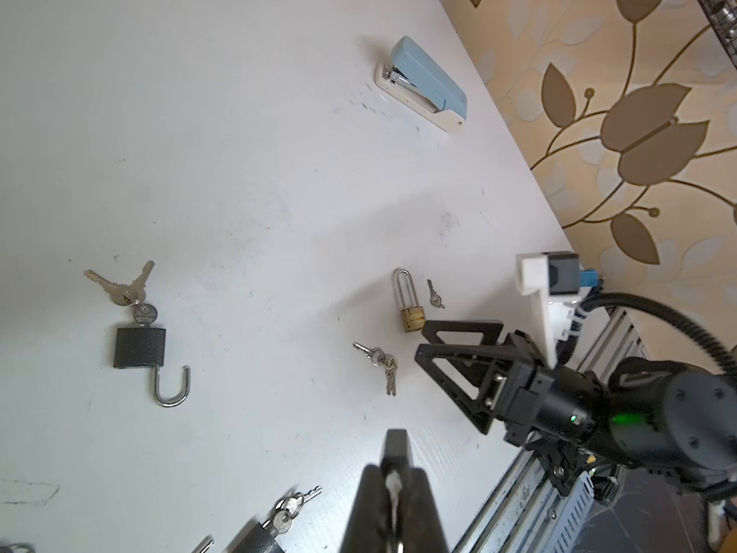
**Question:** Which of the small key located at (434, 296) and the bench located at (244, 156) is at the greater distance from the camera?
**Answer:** the small key

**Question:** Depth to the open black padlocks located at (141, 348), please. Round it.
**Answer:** 29 centimetres

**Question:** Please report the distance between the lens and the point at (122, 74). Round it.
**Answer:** 37 centimetres

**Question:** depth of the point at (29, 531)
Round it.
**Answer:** 24 centimetres

